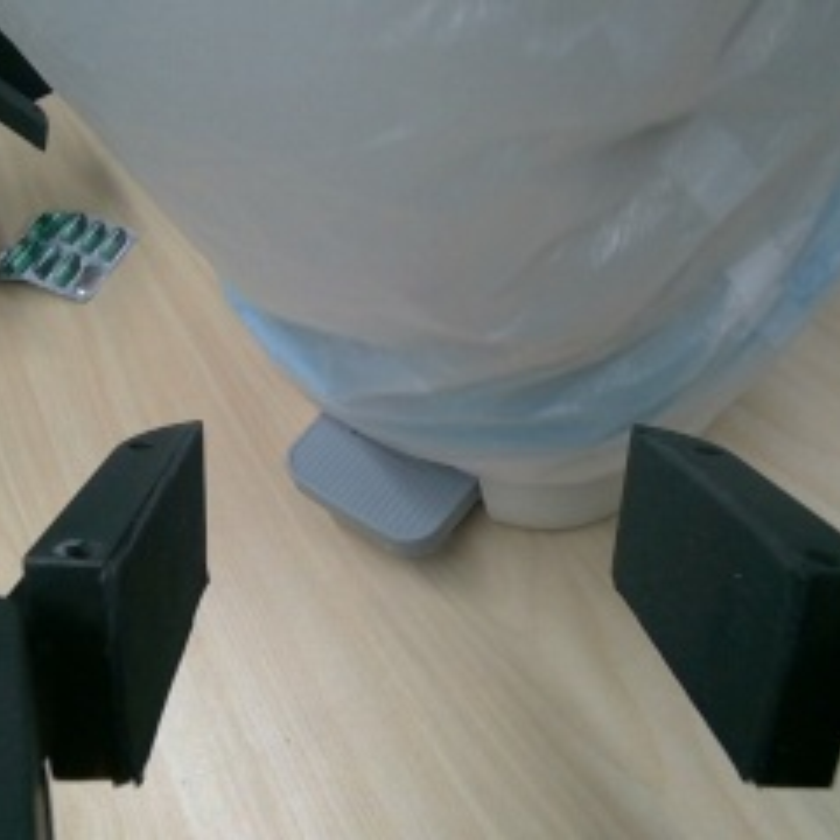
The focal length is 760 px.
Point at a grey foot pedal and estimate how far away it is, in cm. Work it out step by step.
Position in the image: (393, 495)
Opposite edges: (292, 456), (457, 523)
Span in the image = sqrt((457 - 292)^2 + (523 - 456)^2) = 178 px
Real span: about 6.5 cm
Depth = focal length * real span / span in the image = 760 * 6.5 / 178 = 27.8 cm
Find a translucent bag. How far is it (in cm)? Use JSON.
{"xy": [526, 201], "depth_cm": 13.3}
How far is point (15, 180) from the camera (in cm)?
50.2
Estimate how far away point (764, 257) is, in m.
0.167
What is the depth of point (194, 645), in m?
0.278
